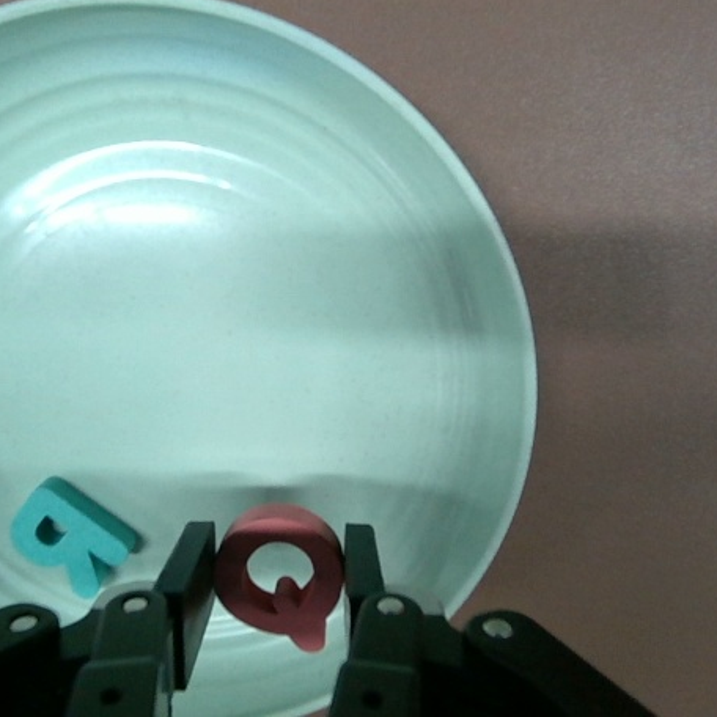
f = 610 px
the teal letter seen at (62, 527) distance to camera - 184 mm
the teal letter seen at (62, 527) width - 33 mm
